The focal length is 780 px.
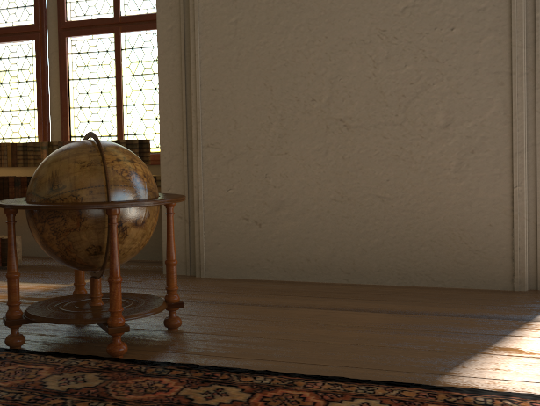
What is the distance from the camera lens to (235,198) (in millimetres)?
7801

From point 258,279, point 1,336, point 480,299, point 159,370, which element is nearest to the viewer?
point 159,370

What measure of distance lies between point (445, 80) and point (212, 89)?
230 cm

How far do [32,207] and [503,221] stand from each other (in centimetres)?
415

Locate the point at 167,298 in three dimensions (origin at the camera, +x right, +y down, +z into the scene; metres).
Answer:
(-0.74, 0.69, 5.61)

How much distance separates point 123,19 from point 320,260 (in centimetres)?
384

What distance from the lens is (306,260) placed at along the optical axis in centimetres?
760

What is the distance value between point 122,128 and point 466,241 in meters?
4.30

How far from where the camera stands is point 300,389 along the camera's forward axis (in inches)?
163

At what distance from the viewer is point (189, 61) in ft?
26.1

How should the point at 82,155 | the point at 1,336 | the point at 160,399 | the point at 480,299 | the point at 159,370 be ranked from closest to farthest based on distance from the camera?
1. the point at 160,399
2. the point at 159,370
3. the point at 82,155
4. the point at 1,336
5. the point at 480,299

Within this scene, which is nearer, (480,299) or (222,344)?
(222,344)

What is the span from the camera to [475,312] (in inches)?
240

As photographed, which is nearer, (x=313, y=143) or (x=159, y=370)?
(x=159, y=370)

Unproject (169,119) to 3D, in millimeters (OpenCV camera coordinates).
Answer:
(-1046, -867, 8082)

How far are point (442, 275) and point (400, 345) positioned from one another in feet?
7.17

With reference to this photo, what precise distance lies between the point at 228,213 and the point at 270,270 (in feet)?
2.30

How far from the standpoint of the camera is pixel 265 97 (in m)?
7.62

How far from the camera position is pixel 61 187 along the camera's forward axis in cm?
495

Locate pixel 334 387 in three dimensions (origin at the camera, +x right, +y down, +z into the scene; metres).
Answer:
(0.34, 0.98, 4.16)

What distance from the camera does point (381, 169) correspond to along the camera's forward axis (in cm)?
729

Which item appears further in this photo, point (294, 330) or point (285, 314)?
point (285, 314)

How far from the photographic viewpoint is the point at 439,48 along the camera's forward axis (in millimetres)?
7034
